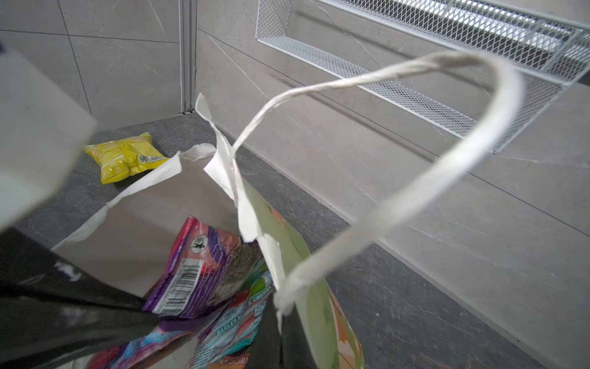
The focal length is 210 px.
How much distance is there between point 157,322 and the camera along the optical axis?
120 millimetres

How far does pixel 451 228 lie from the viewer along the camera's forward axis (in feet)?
1.424

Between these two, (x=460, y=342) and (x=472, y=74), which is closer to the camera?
(x=472, y=74)

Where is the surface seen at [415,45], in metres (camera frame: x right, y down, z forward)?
(0.235, -0.229, 0.361)

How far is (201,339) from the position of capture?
21.6cm

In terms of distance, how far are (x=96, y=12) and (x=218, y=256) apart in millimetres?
645

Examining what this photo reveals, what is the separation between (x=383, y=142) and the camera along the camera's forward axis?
0.447m

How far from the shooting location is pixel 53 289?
8.8cm

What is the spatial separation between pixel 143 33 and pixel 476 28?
72.1 cm

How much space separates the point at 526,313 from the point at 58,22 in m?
1.108

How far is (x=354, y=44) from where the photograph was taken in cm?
41.3

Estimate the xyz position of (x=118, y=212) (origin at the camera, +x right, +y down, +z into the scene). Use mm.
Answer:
(-131, 21, 165)

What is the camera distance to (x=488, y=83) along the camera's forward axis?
1.075 ft

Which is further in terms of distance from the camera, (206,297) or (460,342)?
(460,342)

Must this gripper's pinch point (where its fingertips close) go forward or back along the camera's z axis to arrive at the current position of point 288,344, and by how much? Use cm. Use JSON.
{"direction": "back", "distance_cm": 3.1}

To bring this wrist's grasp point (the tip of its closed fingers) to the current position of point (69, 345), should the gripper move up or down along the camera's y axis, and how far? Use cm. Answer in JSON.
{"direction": "down", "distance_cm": 2.0}

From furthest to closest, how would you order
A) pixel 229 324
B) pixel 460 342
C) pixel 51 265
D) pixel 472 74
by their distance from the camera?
pixel 460 342
pixel 472 74
pixel 229 324
pixel 51 265

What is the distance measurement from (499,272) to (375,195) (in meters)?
0.266

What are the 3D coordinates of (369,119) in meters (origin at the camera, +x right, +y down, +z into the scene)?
(0.190, -0.132, 0.448)

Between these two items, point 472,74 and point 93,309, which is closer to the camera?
point 93,309

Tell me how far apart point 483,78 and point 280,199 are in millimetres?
424

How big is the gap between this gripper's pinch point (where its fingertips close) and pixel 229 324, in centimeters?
15.4

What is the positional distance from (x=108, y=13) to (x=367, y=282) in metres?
0.812

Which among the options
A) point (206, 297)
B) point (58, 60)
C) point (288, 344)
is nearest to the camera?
point (288, 344)

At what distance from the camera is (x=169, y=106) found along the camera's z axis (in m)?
0.717

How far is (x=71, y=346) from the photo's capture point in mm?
97

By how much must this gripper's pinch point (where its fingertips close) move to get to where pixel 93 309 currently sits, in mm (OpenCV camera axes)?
(-87, 4, 2)
